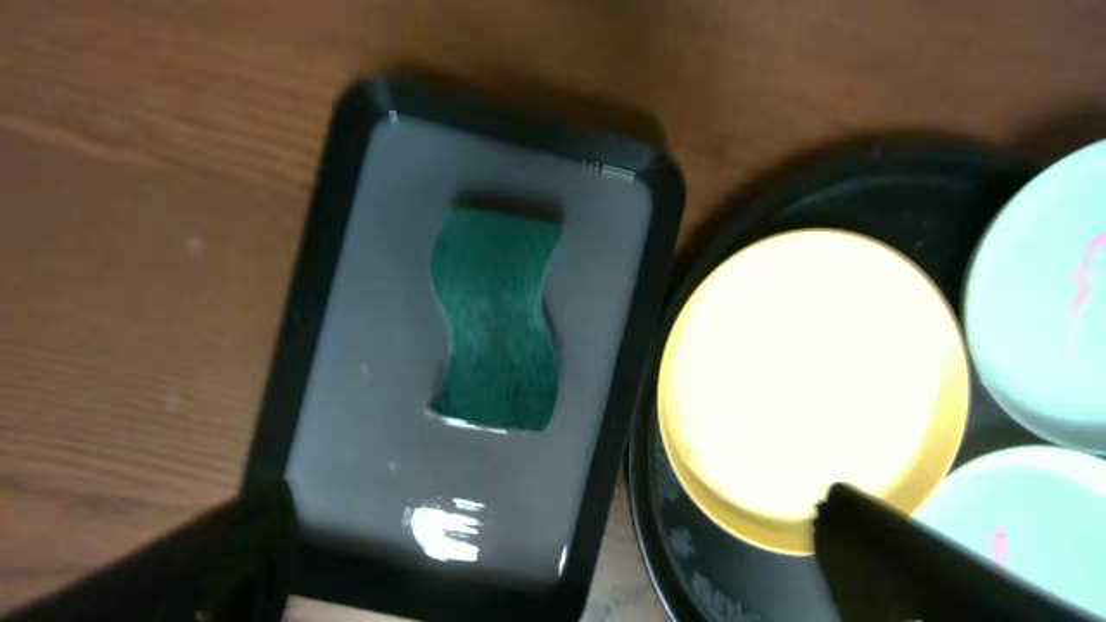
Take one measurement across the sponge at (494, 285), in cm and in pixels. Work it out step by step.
Actual size ≈ 11.6 cm
Edges: (491, 426), (496, 207)
Size in the image = √((496 − 491)² + (426 − 207)²) = 219 px
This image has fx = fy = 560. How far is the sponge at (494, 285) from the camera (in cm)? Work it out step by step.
Distance from the camera = focal length × actual size / size in the image = 560 × 11.6 / 219 = 29.7 cm
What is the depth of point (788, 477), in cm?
33.7
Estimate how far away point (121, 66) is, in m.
0.313
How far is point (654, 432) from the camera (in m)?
0.327
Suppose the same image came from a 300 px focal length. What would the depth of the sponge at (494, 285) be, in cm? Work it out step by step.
Distance from the camera = focal length × actual size / size in the image = 300 × 11.6 / 219 = 15.9 cm
